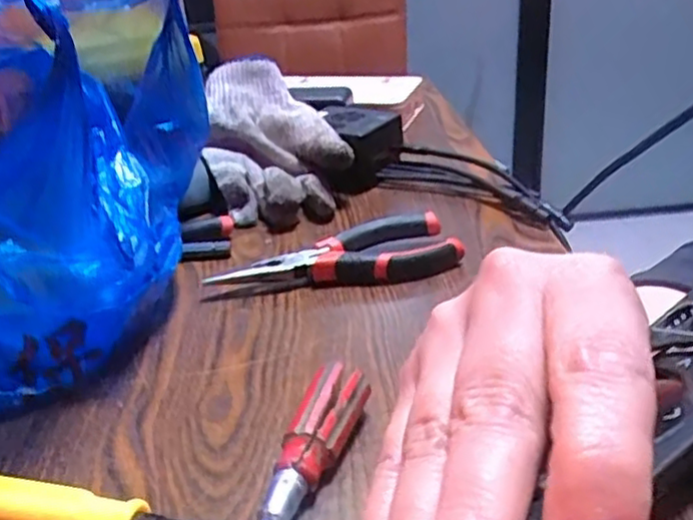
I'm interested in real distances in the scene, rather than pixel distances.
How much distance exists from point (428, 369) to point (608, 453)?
0.062 metres

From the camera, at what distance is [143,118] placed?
0.461 metres

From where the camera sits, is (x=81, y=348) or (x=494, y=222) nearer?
(x=81, y=348)

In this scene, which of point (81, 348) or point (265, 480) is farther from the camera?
point (81, 348)

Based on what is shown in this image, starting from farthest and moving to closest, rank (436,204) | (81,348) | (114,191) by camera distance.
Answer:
(436,204) > (114,191) > (81,348)

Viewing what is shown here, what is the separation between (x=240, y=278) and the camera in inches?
17.04

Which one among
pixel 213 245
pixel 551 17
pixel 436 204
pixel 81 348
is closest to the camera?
pixel 81 348

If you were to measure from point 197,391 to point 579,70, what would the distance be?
1858 mm

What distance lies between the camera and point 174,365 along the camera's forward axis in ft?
1.203

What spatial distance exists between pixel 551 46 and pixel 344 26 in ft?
2.564

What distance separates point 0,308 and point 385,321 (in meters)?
0.198

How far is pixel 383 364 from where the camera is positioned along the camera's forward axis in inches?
14.08

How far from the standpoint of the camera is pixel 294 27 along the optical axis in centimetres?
137.9

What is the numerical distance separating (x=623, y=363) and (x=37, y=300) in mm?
296

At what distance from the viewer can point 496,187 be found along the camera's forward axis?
1.768 feet

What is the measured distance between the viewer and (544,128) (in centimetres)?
184.4

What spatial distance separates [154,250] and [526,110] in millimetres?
1599

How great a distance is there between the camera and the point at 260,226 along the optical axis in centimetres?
51.7

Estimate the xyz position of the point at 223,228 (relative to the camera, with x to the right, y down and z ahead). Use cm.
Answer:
(-8.7, -2.2, 49.7)

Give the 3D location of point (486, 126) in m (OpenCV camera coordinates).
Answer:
(0.342, -0.326, 1.722)

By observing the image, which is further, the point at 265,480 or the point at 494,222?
the point at 494,222

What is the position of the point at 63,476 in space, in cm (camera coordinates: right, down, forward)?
(-12.1, 9.3, 29.8)

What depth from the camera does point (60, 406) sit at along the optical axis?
33.8cm
